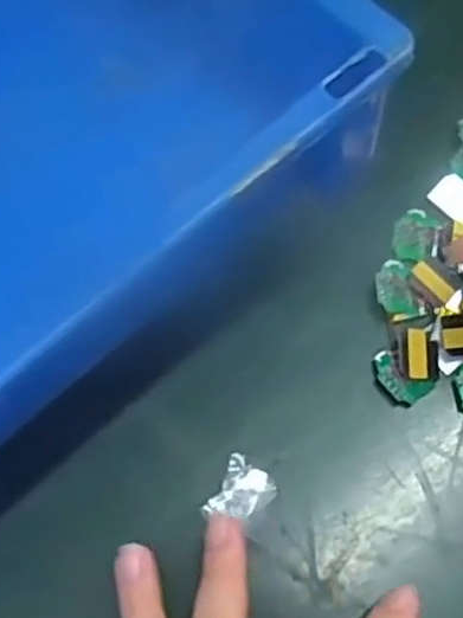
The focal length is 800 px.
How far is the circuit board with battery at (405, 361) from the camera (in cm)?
34.3
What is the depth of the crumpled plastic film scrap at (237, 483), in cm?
32.5
